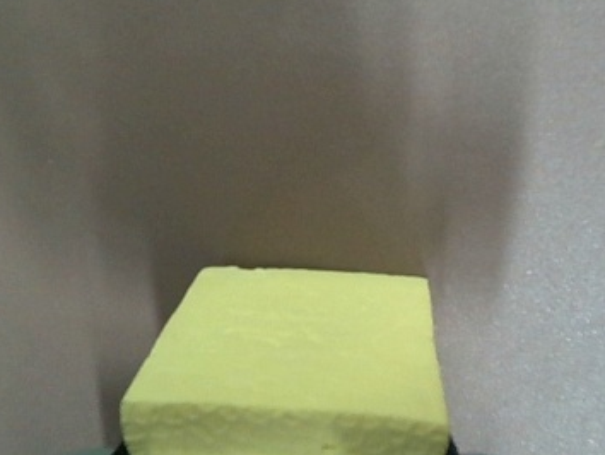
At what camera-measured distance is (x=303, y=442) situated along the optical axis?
0.382 ft

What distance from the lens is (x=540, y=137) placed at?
15.2 cm

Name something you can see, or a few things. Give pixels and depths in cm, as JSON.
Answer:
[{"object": "yellow block", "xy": [294, 438], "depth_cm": 11.6}]

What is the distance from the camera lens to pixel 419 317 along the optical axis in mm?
148

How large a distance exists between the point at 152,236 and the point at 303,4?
0.072 metres

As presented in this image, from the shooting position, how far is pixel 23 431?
0.205 meters

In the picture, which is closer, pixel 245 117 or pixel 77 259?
pixel 245 117

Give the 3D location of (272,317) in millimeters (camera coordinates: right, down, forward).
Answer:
(-6, 19, 146)

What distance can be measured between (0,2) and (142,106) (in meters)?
0.044

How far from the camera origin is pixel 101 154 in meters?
0.173

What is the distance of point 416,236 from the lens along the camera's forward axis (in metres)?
0.165

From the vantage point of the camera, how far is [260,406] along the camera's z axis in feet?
0.380

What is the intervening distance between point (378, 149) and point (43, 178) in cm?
8.9

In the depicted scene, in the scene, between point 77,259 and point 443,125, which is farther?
point 77,259

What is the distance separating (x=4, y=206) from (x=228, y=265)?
63mm

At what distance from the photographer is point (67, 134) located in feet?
0.569

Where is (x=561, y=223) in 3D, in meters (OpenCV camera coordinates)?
(0.063, -0.001, 0.157)

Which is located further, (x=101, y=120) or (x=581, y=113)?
(x=101, y=120)
